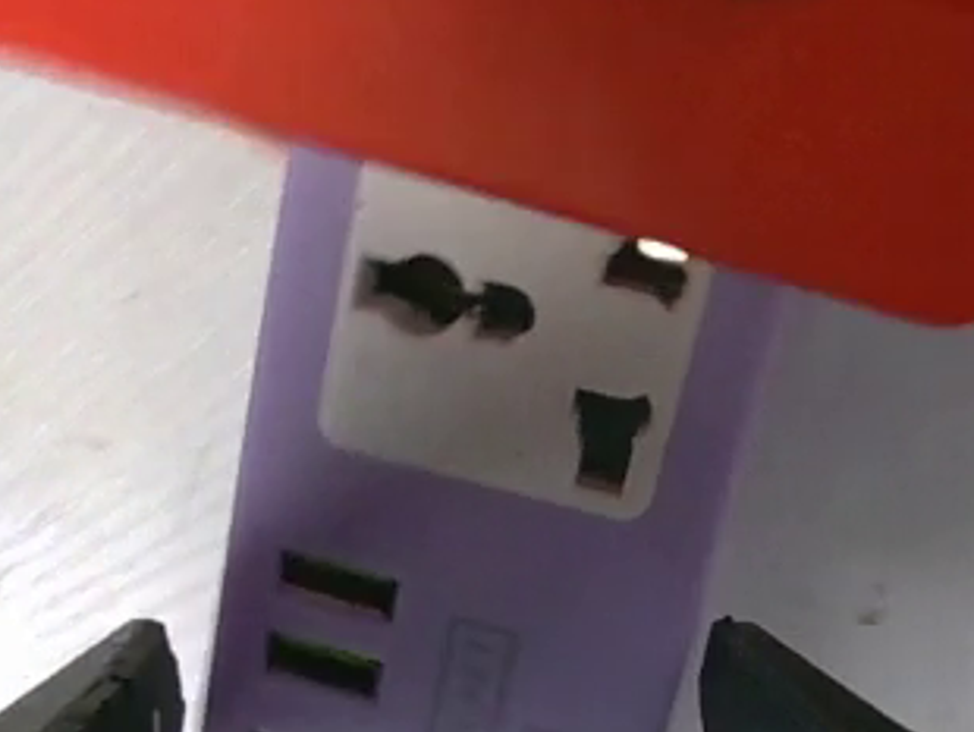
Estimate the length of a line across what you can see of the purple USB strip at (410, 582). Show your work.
Physical size ≈ 4.6 cm
Edge pixels: (231, 540), (693, 648)
Size in the image = √((693 − 231)² + (648 − 540)²) = 474 px
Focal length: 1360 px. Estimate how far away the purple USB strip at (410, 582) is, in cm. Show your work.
Depth = focal length × physical size ÷ size in the image = 1360 × 4.6 ÷ 474 = 13.2 cm
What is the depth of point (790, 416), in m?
0.16
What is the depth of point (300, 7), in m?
0.06
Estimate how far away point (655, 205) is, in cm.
6.3
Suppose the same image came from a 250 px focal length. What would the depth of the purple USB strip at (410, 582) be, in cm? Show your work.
Depth = focal length × physical size ÷ size in the image = 250 × 4.6 ÷ 474 = 2.4 cm
